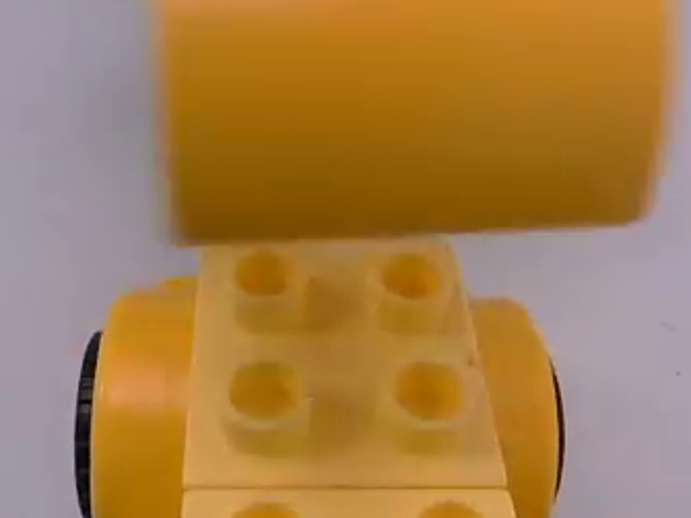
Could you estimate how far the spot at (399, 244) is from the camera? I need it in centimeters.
Approx. 9.8 cm.
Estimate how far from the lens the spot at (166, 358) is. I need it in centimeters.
Approx. 9.3 cm.
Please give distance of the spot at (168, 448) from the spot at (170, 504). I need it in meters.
Approx. 0.006 m.
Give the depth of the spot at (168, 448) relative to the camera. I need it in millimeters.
Approx. 88 mm.
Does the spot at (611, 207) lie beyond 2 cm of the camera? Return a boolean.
True
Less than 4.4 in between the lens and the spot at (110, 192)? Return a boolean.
False
